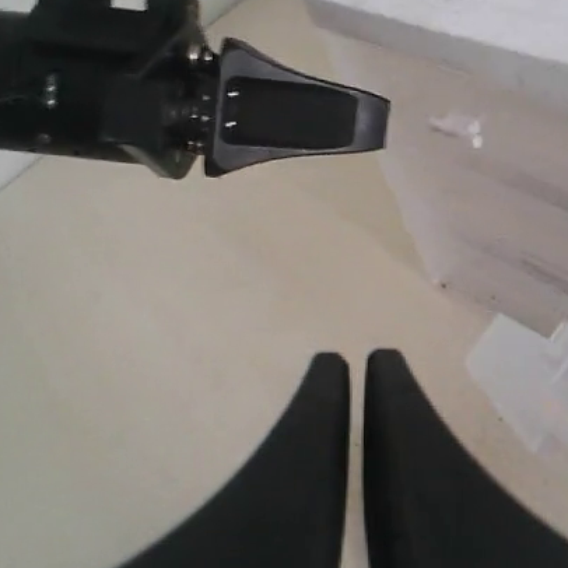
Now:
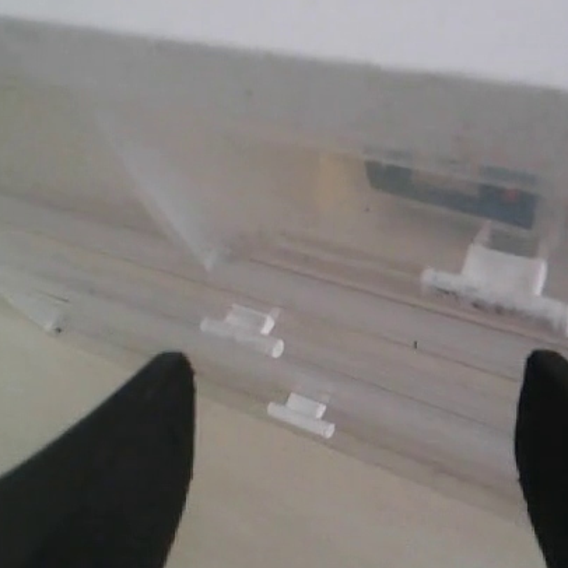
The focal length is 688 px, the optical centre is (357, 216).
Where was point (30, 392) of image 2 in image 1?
[417, 327]
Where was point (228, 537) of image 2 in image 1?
out of view
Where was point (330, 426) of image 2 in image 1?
out of view
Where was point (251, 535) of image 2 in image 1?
out of view
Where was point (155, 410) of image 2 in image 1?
on the gripper
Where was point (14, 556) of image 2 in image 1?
on the gripper
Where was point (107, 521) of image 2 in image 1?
on the gripper
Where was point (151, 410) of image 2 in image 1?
on the gripper
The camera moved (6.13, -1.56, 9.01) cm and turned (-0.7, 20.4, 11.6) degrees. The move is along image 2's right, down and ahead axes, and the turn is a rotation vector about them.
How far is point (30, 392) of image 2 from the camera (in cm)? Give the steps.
Same point in image 1: (417, 327)
Lens distortion: small
Corrected for the turn = (417, 327) rotated by (0.7, -20.4, -11.6) degrees = (191, 332)
Shift in x = 191 − 30 = 161 px
Pixels from centre = 191 − 357 = -166 px
Depth = (focal length × move right − pixels from centre × move ahead) / shift = (688 × 6.13 − (-166) × 9.01) / 161 = (4217.44 − (-1495.66)) / 161 = 5713.1 / 161 = 35.5 cm
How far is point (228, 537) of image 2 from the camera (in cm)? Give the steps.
Same point in image 1: out of view, so can't triangulate
Estimated depth ≈ 29.9 cm
